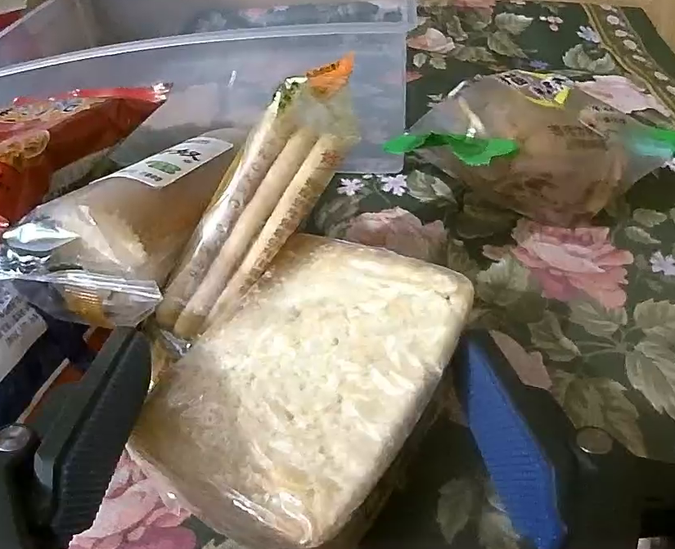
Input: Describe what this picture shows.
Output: A gripper's two jaws are on either side of a plastic-wrapped, pale block of food, with other packaged snacks and a clear plastic bin on a dark floral cloth.
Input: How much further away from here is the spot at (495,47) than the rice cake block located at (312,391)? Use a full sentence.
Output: The range offset of the spot at (495,47) beyond the rice cake block located at (312,391) is 7.9 in.
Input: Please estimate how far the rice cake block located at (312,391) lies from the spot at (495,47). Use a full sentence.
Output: The straight-line distance between the rice cake block located at (312,391) and the spot at (495,47) is 11.4 in.
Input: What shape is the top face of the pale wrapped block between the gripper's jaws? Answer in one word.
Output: Rectangular
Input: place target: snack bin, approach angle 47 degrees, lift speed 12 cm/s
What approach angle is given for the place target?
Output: The approach angle given is 47 degrees.
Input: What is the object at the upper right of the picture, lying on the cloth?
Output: A clear food package with green ends
